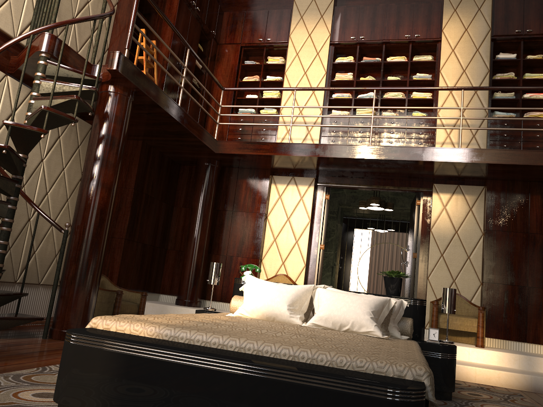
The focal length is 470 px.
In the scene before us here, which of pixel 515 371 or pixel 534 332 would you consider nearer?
pixel 515 371

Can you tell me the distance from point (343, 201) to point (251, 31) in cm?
304

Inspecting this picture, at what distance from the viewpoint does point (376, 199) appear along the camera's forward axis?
6602 mm

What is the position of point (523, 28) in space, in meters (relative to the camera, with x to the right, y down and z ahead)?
(3.22, -2.25, 6.03)

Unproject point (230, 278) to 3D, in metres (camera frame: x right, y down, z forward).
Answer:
(-0.53, 0.99, 6.19)

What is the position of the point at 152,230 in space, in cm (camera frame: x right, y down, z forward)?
(-154, 36, 613)

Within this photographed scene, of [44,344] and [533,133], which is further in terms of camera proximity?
[533,133]

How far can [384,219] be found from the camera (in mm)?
7821

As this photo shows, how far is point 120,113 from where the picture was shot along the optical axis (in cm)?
415

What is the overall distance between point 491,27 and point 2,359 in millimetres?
6463

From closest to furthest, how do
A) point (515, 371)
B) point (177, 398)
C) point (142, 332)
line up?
1. point (177, 398)
2. point (142, 332)
3. point (515, 371)

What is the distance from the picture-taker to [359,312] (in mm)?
2897

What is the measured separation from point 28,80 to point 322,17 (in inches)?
163

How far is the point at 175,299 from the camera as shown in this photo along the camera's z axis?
6.35 m

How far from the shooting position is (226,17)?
724 cm

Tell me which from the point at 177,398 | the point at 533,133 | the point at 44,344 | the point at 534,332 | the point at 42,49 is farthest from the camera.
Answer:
the point at 533,133

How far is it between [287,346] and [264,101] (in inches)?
218

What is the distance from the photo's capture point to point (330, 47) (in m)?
6.70

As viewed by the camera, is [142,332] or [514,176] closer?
[142,332]

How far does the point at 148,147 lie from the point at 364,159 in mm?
2658

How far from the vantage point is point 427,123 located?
20.0 feet

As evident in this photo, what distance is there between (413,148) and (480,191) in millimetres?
1121

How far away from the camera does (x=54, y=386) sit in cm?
226
